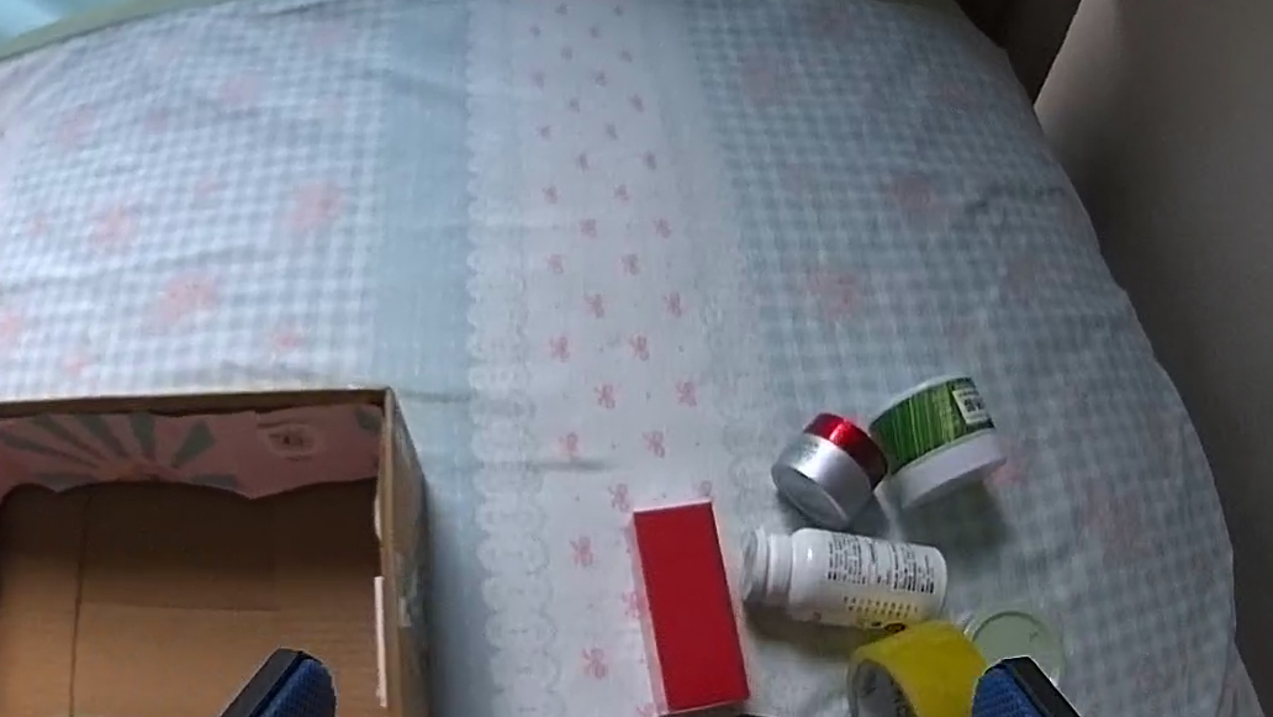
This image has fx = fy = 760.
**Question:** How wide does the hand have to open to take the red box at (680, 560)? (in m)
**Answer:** 0.044

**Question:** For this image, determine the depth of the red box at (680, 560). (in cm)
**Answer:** 37.4

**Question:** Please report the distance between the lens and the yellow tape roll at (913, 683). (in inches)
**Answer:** 12.5

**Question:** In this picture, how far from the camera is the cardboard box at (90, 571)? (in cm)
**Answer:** 35.6

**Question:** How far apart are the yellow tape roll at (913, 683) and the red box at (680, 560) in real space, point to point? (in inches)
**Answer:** 5.1

